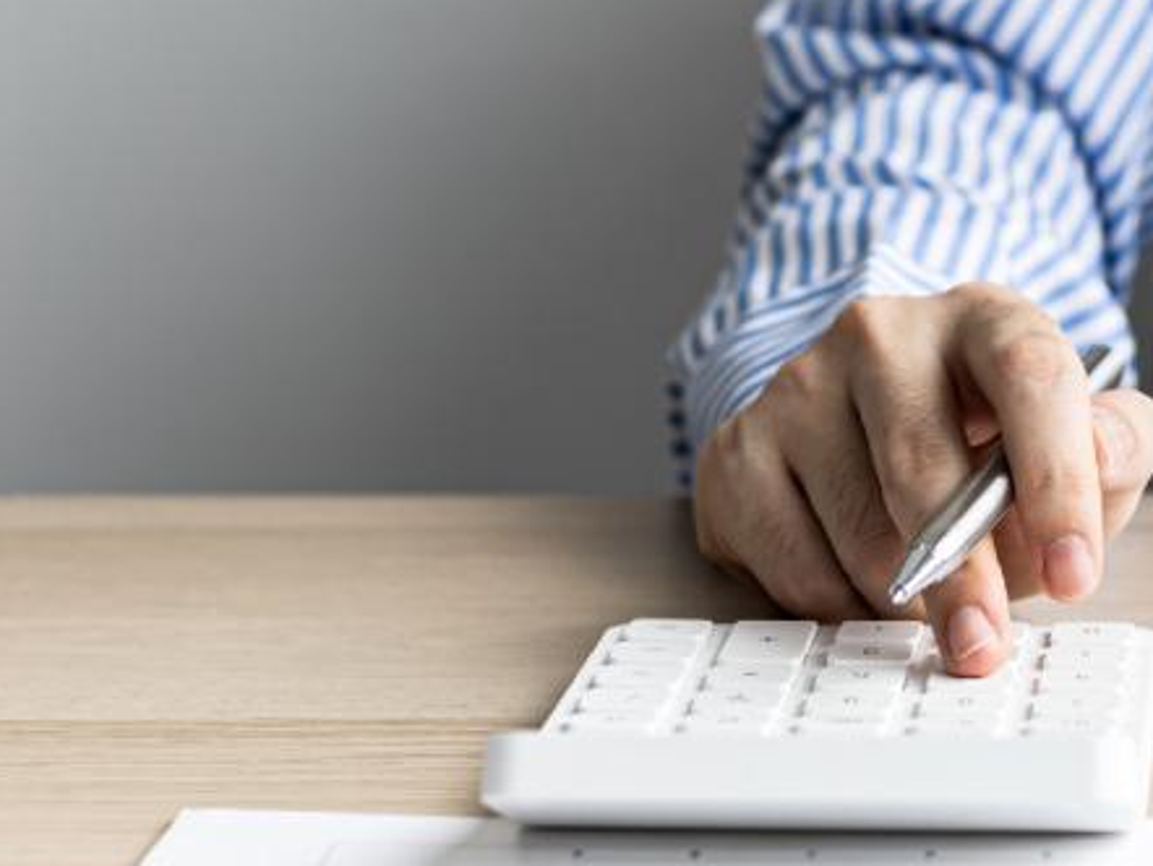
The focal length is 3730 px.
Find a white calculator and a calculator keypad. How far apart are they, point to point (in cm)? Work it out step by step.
White calculator: pixel (838, 734), depth ≈ 82.7 cm
Calculator keypad: pixel (843, 682), depth ≈ 87.4 cm
Offset across the image ≈ 0.9 cm
Depth offset = 87.4 - 82.7 = 4.7 cm
Total distance = √(offset across the image² + depth offset²) = √(0.9² + 4.7²) = 4.8 cm
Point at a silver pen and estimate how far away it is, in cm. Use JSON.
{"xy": [982, 499], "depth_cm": 91.4}
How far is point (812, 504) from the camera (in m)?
0.976
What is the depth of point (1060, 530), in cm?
91.1
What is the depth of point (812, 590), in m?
0.958
